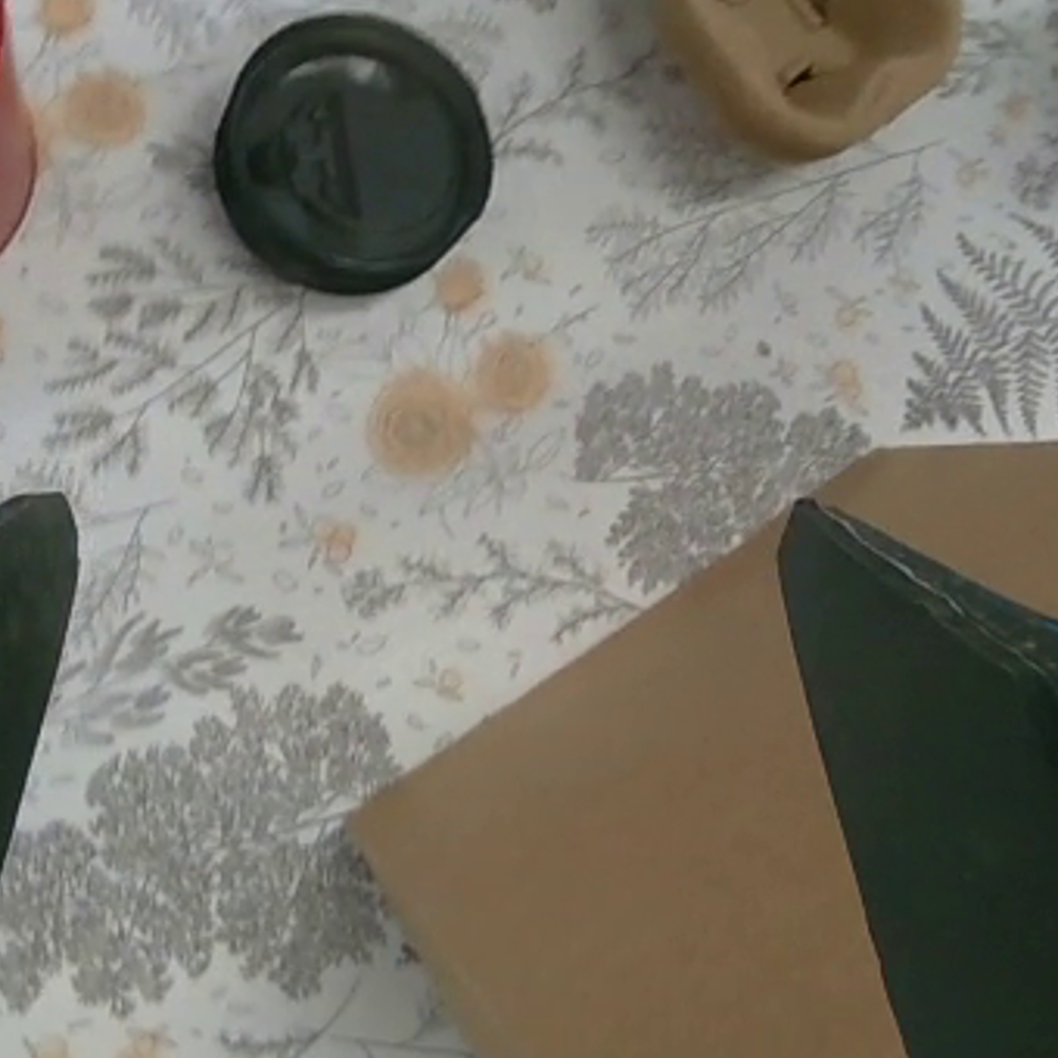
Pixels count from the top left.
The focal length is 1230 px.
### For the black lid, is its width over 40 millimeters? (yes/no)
yes

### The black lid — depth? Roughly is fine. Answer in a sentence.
It's roughly 419 millimeters from the lens.

